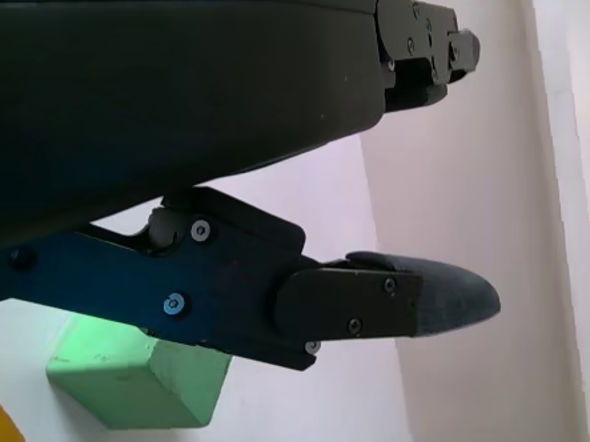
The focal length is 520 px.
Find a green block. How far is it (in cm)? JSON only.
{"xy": [137, 381], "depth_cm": 17.7}
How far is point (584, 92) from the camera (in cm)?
58.7
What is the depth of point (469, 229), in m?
0.56
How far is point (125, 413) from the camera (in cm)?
19.6
